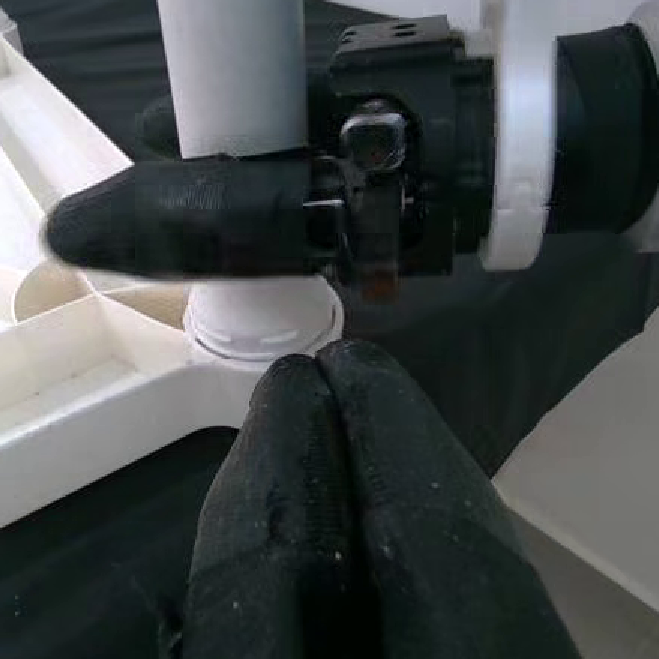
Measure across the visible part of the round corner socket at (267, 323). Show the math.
Actual size ≈ 4.3 cm
Edge pixels: (185, 328), (339, 320)
Apparent size = √((339 − 185)² + (328 − 320)²) = 154 px
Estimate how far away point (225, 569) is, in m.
0.059
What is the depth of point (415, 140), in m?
0.120
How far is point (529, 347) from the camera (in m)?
0.235
